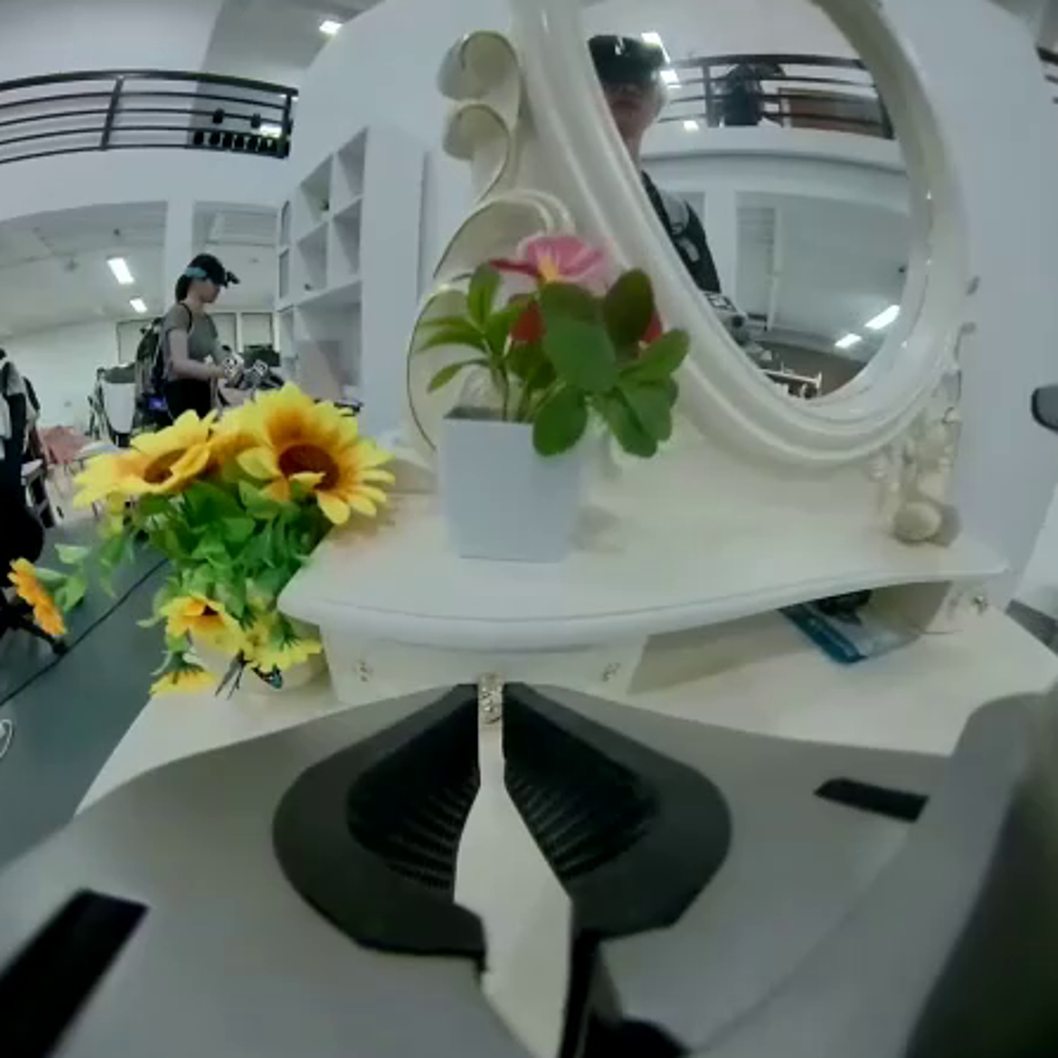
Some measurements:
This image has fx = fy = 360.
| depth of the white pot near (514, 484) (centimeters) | 15.2 |
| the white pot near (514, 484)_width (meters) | 0.063 |
